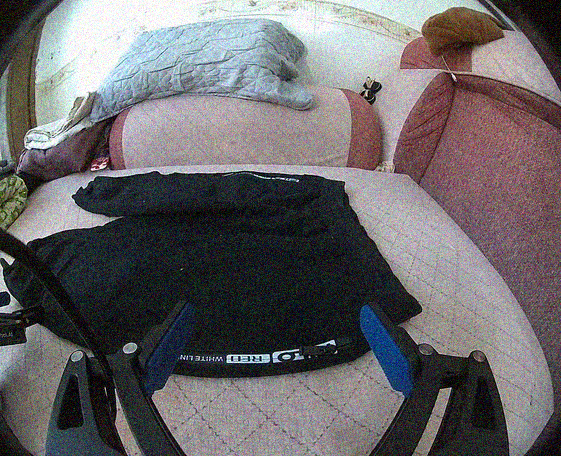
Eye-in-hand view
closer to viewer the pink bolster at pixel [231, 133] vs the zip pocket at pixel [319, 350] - The zip pocket
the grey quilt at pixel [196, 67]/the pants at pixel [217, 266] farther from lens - The grey quilt
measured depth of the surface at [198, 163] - 512 mm
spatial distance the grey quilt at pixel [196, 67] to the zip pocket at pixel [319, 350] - 605 mm
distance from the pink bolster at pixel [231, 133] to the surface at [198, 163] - 116 mm
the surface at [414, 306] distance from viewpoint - 163 mm
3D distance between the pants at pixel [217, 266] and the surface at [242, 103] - 440 mm
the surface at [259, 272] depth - 200 mm
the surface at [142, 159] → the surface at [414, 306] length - 675 mm
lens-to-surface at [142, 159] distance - 498 mm
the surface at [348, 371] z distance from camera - 135 mm
